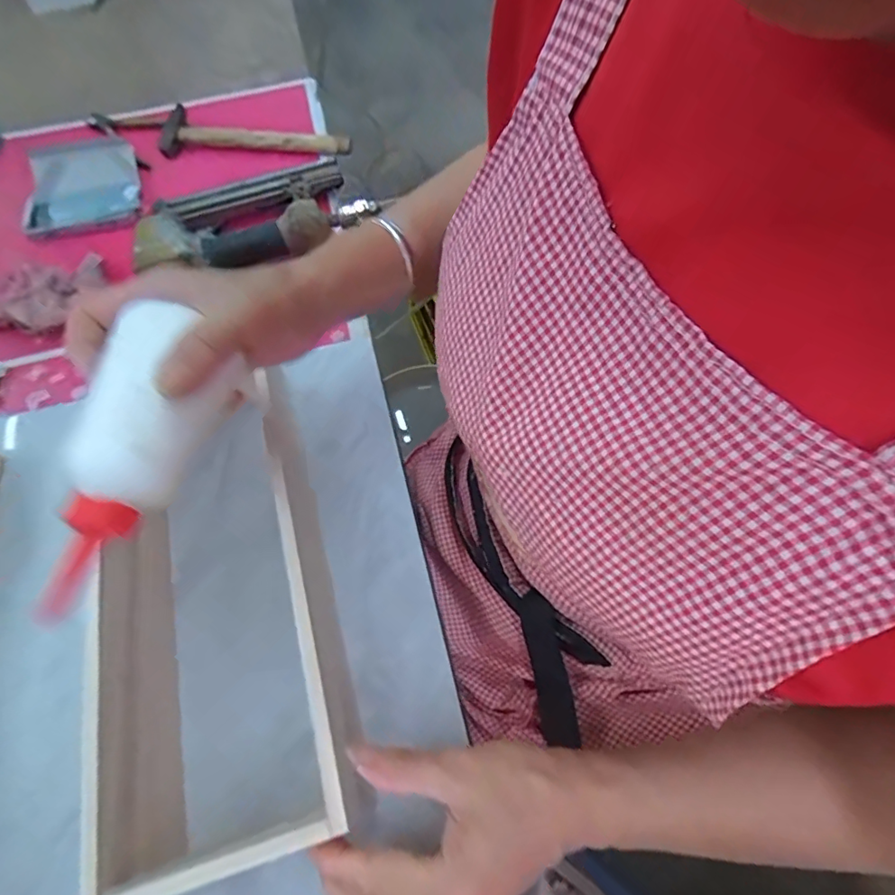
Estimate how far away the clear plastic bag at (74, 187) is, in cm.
63.0
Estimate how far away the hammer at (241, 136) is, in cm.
65.6
